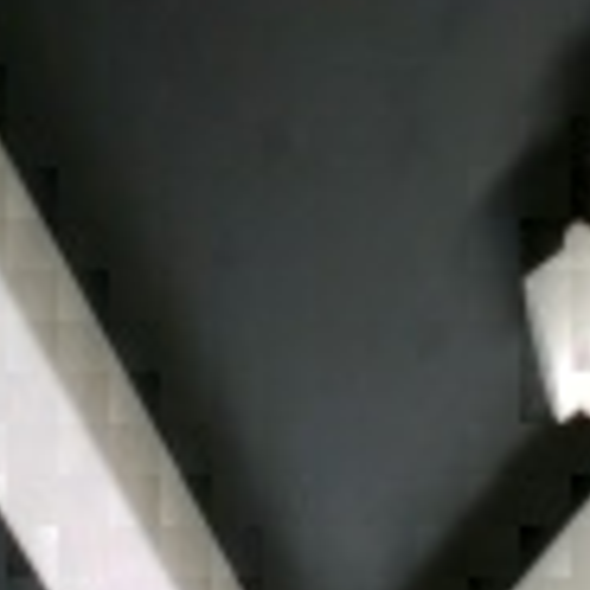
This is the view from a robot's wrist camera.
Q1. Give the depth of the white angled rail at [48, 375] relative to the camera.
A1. Roughly 20.0 centimetres from the viewpoint.

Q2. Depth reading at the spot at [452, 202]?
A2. 23.4 centimetres, roughly.

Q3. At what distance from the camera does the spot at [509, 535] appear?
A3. 25.4 centimetres, roughly.

